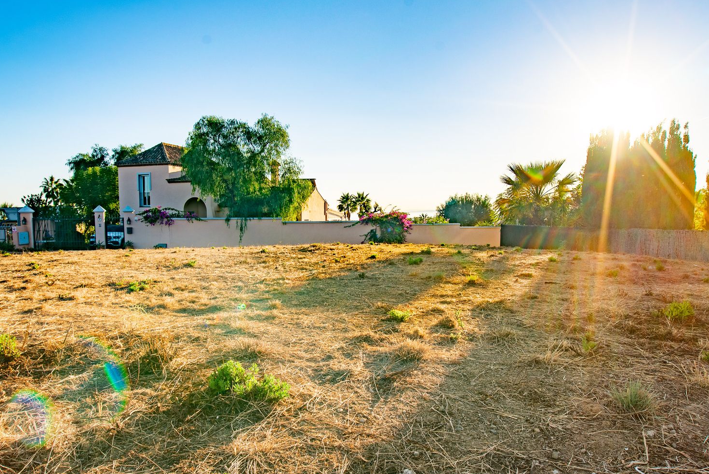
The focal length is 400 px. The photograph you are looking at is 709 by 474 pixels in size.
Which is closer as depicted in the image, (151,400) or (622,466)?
(622,466)

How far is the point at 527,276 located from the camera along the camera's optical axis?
25.7 ft

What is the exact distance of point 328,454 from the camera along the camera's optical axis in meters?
2.22

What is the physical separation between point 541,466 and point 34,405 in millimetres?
3272

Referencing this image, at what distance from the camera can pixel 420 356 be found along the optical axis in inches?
140

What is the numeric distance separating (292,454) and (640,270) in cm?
940

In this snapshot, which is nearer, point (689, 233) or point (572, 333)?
point (572, 333)

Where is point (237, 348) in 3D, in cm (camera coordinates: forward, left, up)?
(374, 111, -106)

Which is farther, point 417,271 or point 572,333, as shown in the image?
point 417,271

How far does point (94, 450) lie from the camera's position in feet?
7.41

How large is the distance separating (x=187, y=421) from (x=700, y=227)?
16.6 m

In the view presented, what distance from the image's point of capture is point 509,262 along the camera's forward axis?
10.2m

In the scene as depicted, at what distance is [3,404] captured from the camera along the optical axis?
2.70 m

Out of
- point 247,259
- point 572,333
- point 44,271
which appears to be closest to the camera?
point 572,333

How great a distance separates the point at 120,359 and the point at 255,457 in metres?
1.96

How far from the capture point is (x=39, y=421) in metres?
2.51

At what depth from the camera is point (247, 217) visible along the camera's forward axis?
22436 mm

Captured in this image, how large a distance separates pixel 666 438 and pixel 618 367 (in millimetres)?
1116

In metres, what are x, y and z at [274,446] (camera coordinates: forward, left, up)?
(2.27, 0.46, -1.22)

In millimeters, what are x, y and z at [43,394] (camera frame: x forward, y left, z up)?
(2855, 2257, -1149)

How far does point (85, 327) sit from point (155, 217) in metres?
17.5

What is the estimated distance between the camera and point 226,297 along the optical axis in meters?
5.99

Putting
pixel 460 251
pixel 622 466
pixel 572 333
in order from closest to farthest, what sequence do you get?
pixel 622 466
pixel 572 333
pixel 460 251
